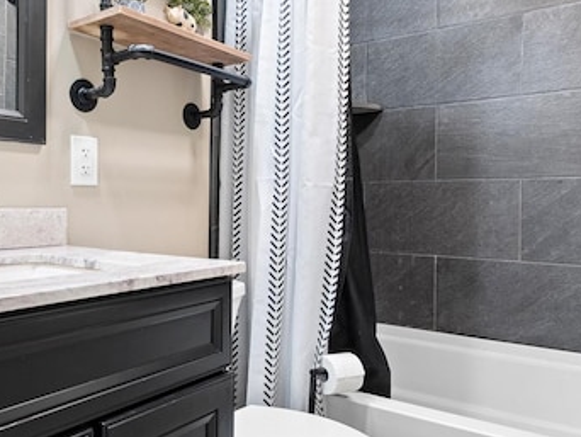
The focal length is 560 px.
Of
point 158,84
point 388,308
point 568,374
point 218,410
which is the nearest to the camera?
point 218,410

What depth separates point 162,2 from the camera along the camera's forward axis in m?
1.65

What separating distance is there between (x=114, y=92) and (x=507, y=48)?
1637 mm

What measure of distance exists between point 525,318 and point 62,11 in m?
2.00

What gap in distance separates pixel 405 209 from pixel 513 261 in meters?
0.49

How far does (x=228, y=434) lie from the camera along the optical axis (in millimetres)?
1040

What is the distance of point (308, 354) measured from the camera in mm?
1695

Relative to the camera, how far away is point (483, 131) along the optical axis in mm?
2389

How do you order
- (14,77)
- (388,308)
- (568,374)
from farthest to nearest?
(388,308), (568,374), (14,77)

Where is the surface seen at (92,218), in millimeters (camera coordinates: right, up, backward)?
(-527, 1, -1435)

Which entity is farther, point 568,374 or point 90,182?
point 568,374

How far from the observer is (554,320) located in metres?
2.26

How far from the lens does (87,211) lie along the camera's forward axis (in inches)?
55.9

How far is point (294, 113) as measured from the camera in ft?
5.53

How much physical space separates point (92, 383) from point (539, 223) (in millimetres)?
1970

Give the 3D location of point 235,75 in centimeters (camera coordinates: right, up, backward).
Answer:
(-16, 42, -160)

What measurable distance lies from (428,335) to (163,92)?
61.2 inches

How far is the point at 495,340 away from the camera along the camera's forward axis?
7.77 ft

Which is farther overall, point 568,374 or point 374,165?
point 374,165

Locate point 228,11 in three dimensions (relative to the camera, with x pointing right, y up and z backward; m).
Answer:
(-0.21, 0.69, -1.83)

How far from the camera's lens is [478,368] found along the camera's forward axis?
2359mm

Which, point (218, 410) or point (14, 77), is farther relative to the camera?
point (14, 77)

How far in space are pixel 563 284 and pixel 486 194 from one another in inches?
17.3
